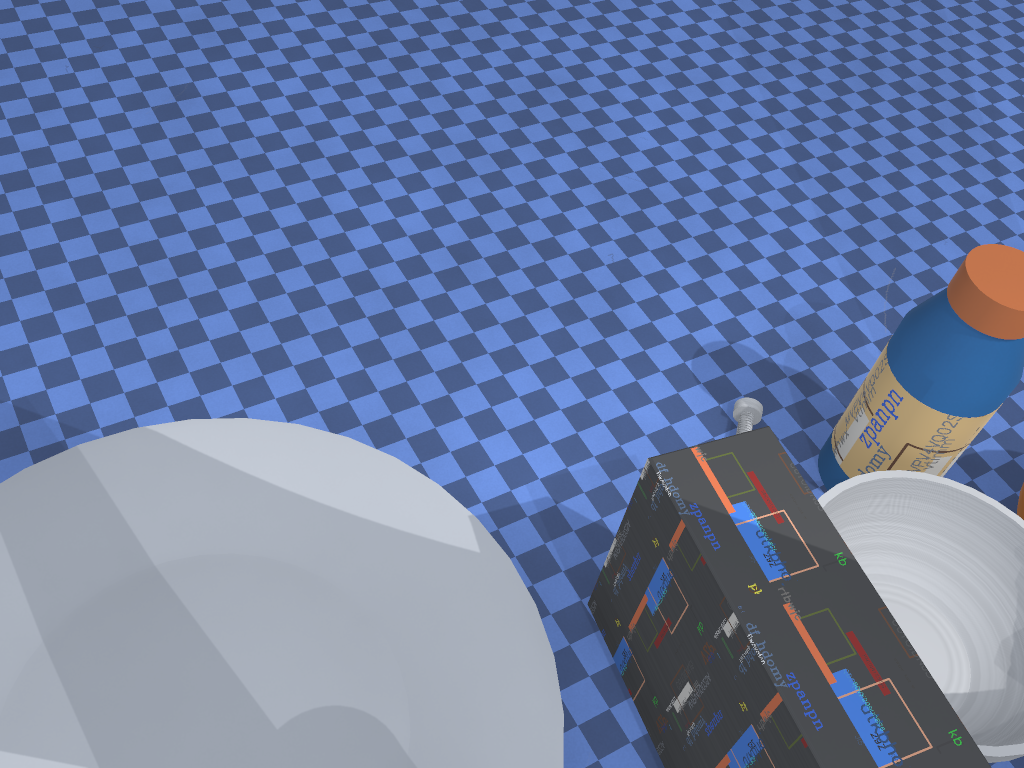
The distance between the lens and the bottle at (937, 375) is 346 millimeters.
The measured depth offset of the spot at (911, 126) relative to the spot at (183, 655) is 247 millimeters.
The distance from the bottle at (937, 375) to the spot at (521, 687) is 169 millimeters.
